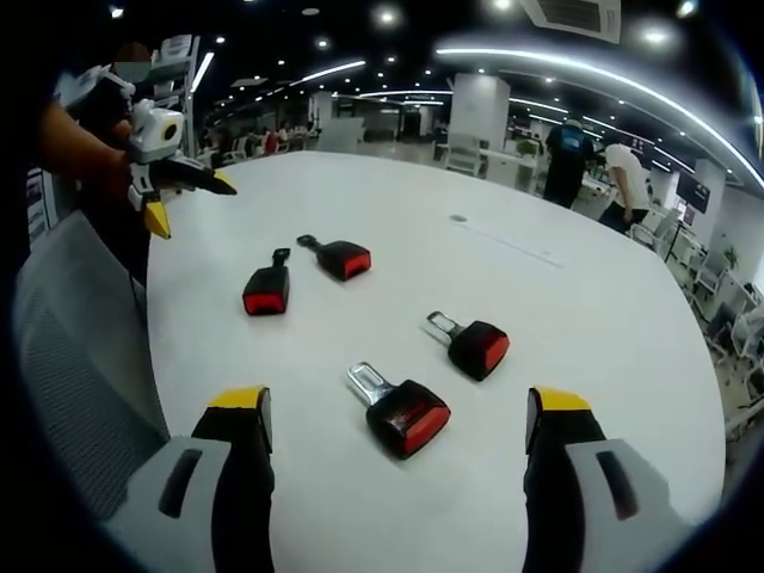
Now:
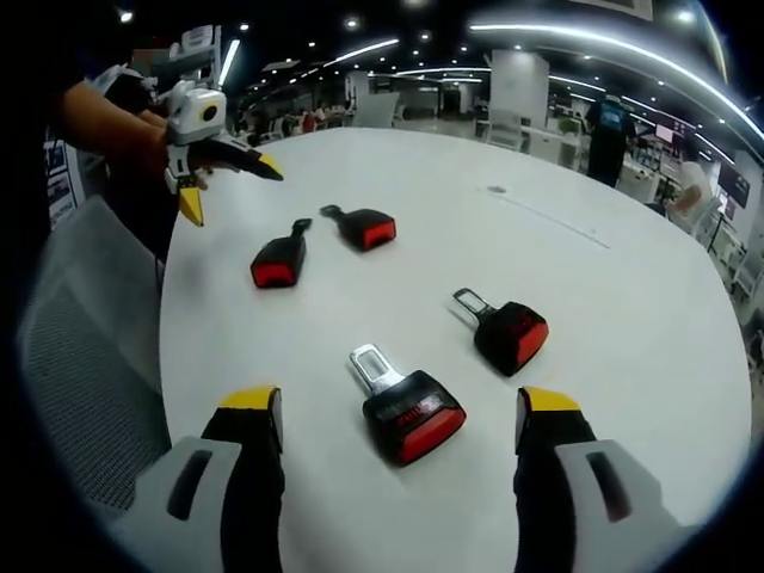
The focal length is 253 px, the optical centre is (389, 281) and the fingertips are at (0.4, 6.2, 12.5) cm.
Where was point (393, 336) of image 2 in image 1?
[378, 353]
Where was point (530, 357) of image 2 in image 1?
[496, 364]
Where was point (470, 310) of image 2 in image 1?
[443, 330]
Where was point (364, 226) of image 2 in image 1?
[343, 257]
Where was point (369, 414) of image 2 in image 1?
[373, 418]
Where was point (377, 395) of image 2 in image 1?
[377, 402]
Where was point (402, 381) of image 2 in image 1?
[396, 389]
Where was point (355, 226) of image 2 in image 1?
[334, 257]
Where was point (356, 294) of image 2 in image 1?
[341, 319]
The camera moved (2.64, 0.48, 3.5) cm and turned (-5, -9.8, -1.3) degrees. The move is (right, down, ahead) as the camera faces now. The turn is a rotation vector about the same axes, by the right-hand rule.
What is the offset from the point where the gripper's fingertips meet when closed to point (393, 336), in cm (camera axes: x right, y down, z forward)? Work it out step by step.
Same point in image 1: (378, 353)
Lens distortion: small
Without the rotation = (378, 353) rotated by (5, 9.8, 1.3) degrees = (420, 330)
Shift in x = 420 − 393 = 27 px
Pixels from centre = 420 − 389 = 31 px
Depth = (focal length × move right − pixels from centre × move ahead) / shift = (253 × 2.64 − 31 × 3.5) / 27 = (667.92 − 108.5) / 27 = 559.42 / 27 = 20.7 cm
Right of the camera = (x − centre x) × depth / focal length = (393 − 389) × 20.7 / 253 = 0.3 cm
Down from the camera = (y − centre y) × depth / focal length = (336 − 281) × 20.7 / 253 = 4.5 cm
From the fingertips = (right, down, depth) − fingertips = (0.3, 4.5, 20.7) − (0.4, 6.2, 12.5) = (-0.1, -1.7, 8.2) cm
Between the fingers? no
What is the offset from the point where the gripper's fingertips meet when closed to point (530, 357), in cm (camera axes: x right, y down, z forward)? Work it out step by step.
Same point in image 1: (496, 364)
Lens distortion: too large to triangulate
Depth ≈ 16.9 cm
Right of the camera ≈ 11.0 cm
Down from the camera ≈ 5.9 cm
From the fingertips = (right, down, depth) − fingertips = (11.0, 5.9, 16.9) − (0.4, 6.2, 12.5) = (10.6, -0.3, 4.4) cm
Between the fingers? no
